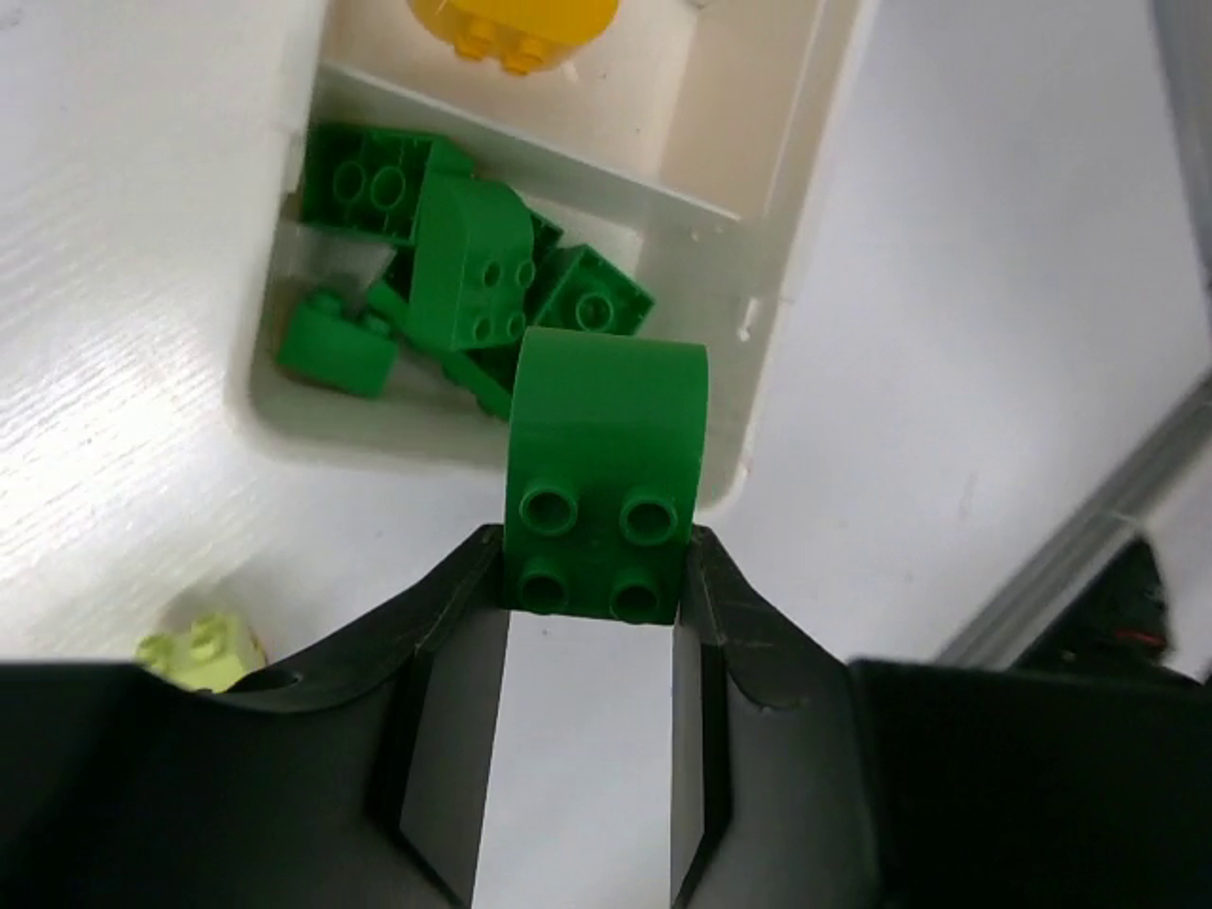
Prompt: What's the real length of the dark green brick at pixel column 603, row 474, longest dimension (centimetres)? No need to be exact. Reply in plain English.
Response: The longest side of the dark green brick at pixel column 603, row 474 is approximately 5 centimeters.

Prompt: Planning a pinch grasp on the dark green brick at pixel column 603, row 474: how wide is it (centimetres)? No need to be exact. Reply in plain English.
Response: Side to side, the width of the dark green brick at pixel column 603, row 474 is about 3 centimeters.

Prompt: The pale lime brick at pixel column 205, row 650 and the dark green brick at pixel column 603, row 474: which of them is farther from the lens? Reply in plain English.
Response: Of the pale lime brick at pixel column 205, row 650 and the dark green brick at pixel column 603, row 474, the camera is farther from the pale lime brick.

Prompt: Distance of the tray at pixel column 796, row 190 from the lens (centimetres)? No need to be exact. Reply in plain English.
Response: The photo places the tray at pixel column 796, row 190 at a depth of 21 centimeters.

